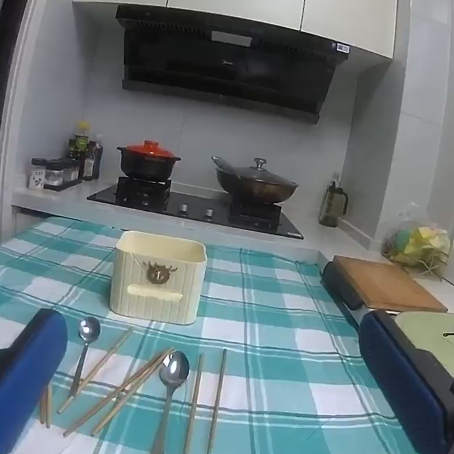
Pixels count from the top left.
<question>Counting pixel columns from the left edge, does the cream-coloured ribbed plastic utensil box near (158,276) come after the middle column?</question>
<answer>No.</answer>
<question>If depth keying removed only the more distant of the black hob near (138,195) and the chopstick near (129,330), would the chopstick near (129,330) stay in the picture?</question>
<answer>Yes.</answer>
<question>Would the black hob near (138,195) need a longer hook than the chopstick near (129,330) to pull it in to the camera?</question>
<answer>Yes.</answer>
